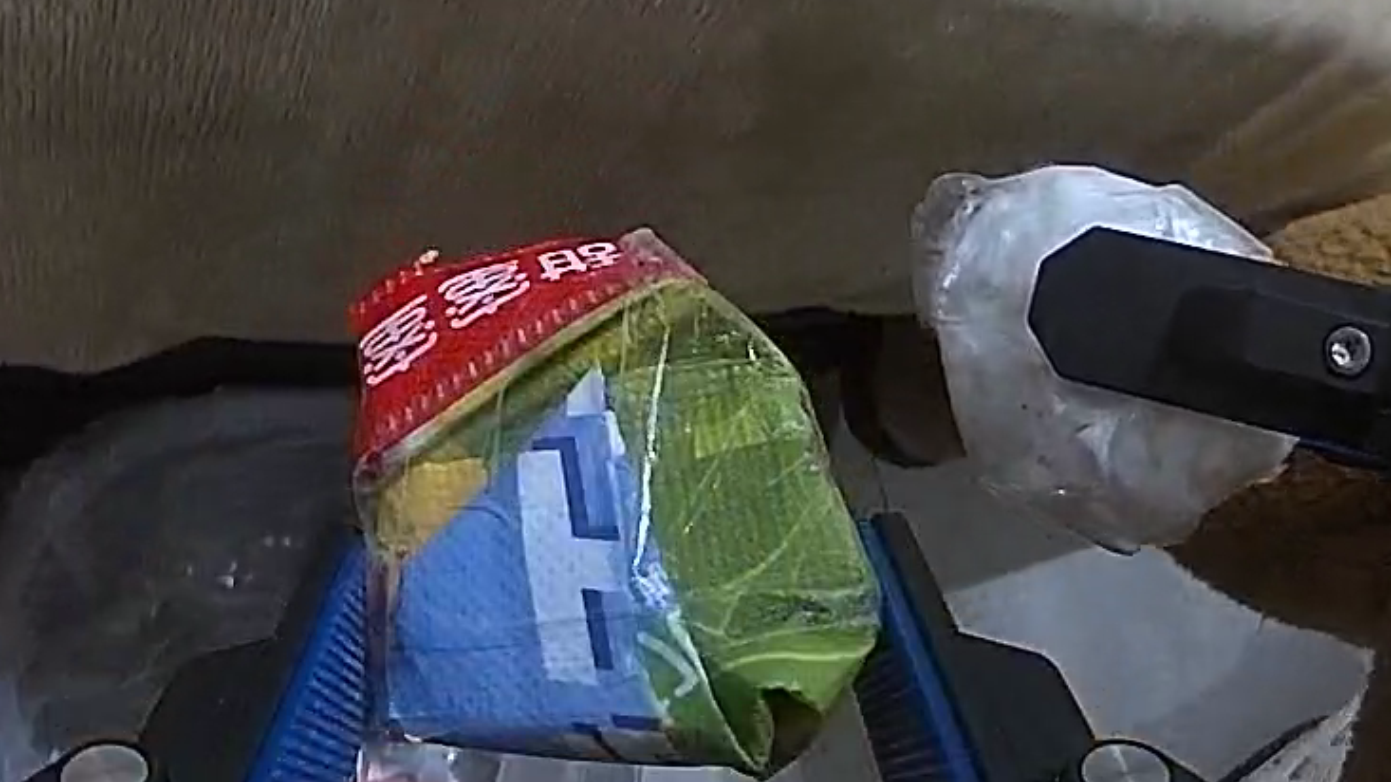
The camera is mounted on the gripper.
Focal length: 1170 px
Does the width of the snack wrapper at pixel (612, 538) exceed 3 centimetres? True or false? True.
